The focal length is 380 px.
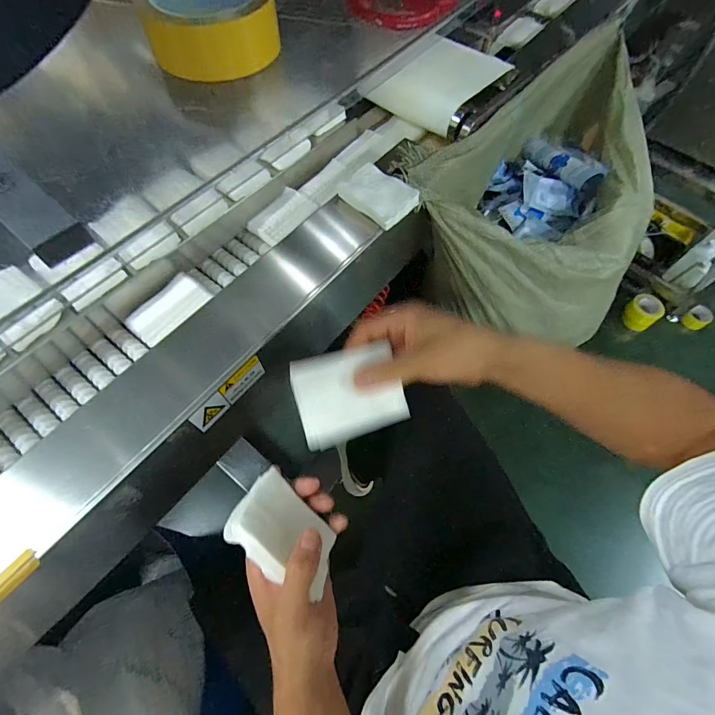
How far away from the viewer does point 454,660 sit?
35.1cm

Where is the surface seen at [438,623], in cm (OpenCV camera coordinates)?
(9.4, 31.0, 44.3)

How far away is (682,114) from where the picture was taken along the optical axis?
1.161 metres

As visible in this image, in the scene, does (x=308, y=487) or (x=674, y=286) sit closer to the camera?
(x=308, y=487)

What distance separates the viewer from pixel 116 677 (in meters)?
0.591

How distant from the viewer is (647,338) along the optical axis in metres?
1.559

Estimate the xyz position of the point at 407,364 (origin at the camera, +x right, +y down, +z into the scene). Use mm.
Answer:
(48, 6, 367)

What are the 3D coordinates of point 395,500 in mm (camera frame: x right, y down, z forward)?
(67, 248, 660)

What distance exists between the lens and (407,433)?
0.687 m

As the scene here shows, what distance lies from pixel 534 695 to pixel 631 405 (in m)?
0.251

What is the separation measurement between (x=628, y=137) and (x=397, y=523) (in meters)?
0.936

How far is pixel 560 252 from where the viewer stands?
29.43 inches

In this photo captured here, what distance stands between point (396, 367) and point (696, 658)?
0.872 feet

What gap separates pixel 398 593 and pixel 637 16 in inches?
70.53

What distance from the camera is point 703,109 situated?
3.620ft

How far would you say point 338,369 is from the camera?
0.364 m

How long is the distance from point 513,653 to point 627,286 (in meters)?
1.625

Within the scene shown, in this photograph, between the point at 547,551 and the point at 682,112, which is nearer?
the point at 547,551

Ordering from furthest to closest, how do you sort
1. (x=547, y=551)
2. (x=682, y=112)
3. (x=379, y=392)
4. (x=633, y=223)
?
1. (x=682, y=112)
2. (x=633, y=223)
3. (x=547, y=551)
4. (x=379, y=392)

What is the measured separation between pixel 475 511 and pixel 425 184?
1.741ft

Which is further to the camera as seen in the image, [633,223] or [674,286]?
[674,286]

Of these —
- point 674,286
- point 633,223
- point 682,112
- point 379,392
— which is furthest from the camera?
point 674,286

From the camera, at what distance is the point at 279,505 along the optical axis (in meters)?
0.355
